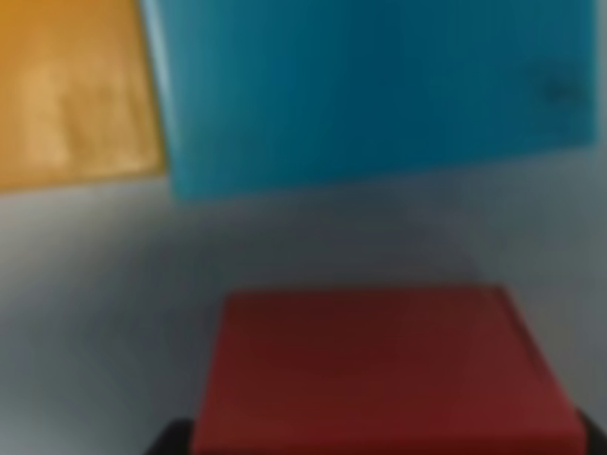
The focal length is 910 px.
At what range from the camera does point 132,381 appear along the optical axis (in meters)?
0.14

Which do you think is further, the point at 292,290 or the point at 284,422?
the point at 292,290

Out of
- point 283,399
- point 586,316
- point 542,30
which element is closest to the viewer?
point 542,30

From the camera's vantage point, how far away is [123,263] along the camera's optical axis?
0.431ft

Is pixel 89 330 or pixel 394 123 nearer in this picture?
pixel 394 123

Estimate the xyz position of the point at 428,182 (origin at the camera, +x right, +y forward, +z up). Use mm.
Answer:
(18, 128, 6)

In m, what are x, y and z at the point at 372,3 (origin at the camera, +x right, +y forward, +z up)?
(0.006, 0.085, 0.021)

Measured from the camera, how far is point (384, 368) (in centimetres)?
11.2

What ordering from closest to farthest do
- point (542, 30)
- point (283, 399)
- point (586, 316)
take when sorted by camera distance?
point (542, 30), point (283, 399), point (586, 316)

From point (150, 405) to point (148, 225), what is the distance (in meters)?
0.03

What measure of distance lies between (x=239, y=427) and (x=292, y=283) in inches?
1.41

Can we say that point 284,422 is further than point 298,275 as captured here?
No

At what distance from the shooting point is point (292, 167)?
0.09m

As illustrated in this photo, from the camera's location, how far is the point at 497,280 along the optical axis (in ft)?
0.43

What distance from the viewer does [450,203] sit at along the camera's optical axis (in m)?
0.13

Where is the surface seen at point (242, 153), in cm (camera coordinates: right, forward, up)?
(-0.6, 9.0, 0.7)

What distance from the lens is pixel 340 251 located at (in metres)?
0.13

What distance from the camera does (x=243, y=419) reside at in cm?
10.2

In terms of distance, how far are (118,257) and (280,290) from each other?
0.02 metres

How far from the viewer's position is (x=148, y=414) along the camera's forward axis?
0.14m

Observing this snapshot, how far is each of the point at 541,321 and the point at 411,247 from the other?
0.073 feet

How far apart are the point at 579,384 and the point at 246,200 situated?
2.22 inches

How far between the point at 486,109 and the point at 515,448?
37 mm
